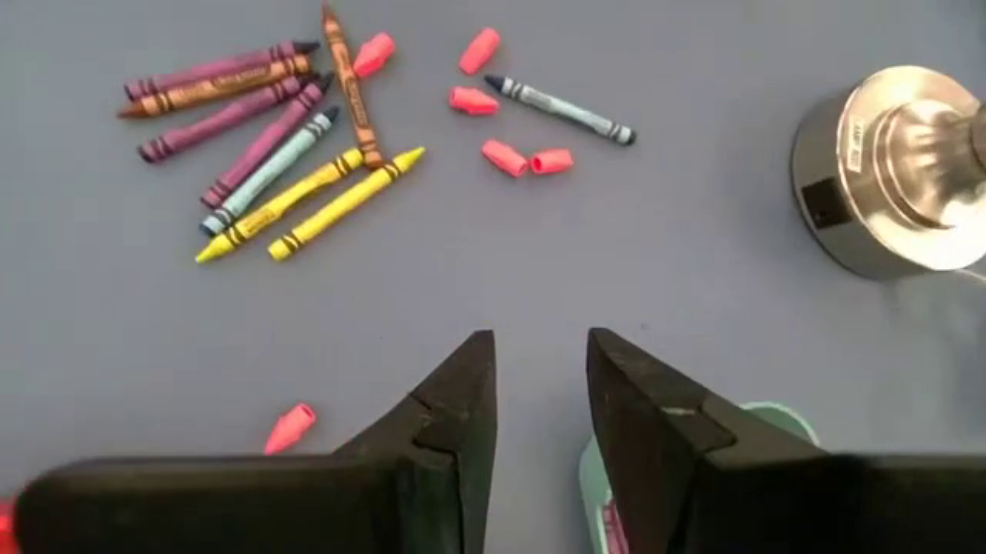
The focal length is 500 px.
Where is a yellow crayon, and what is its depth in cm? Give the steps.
Position in the image: (385, 176)
Opposite edges: (271, 256), (423, 148)
Apparent size = √((423 − 271)² + (256 − 148)²) = 186 px
Physical size ≈ 9.2 cm
Distance from the camera = focal length × physical size / apparent size = 500 × 9.2 / 186 = 24.7 cm
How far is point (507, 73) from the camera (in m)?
0.28
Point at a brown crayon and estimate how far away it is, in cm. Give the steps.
Position in the image: (204, 91)
Opposite edges: (117, 114), (308, 63)
Apparent size = √((308 − 117)² + (114 − 63)²) = 198 px
Physical size ≈ 9.1 cm
Distance from the camera = focal length × physical size / apparent size = 500 × 9.1 / 198 = 23.0 cm
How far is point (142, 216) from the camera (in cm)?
23.3
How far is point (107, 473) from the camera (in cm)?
3.7
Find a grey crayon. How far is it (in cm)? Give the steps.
Position in the image: (518, 91)
Opposite edges: (484, 77), (633, 139)
Apparent size = √((633 − 484)² + (139 − 77)²) = 161 px
Physical size ≈ 9.2 cm
Distance from the camera = focal length × physical size / apparent size = 500 × 9.2 / 161 = 28.6 cm
